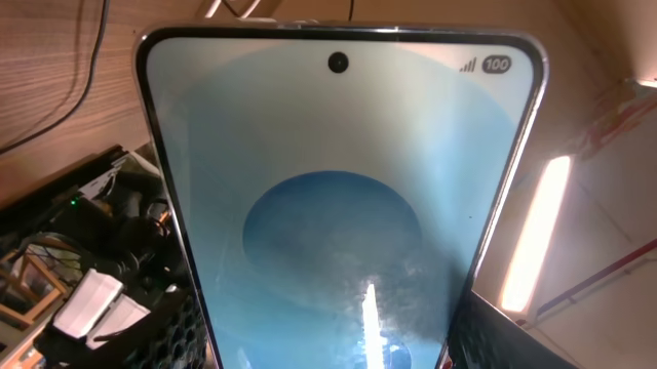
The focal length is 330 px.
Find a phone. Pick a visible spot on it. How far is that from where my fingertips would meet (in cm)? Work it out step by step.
Where the fingertips would meet: pixel (325, 303), depth ~ 9.5 cm
Phone: pixel (341, 132), depth ~ 6.4 cm
Ahead = object depth - fingertip depth = 6.4 - 9.5 = -3.1 cm
Right of the fingertips ~ 0.3 cm
Down from the fingertips ~ -4.4 cm
Distance = sqrt(ahead**2 + right**2 + down**2) = sqrt((-3.1)**2 + 0.3**2 + (-4.4)**2) = 5.4 cm
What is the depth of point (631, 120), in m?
2.035
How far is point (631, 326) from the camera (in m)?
1.739
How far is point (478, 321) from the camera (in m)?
0.074
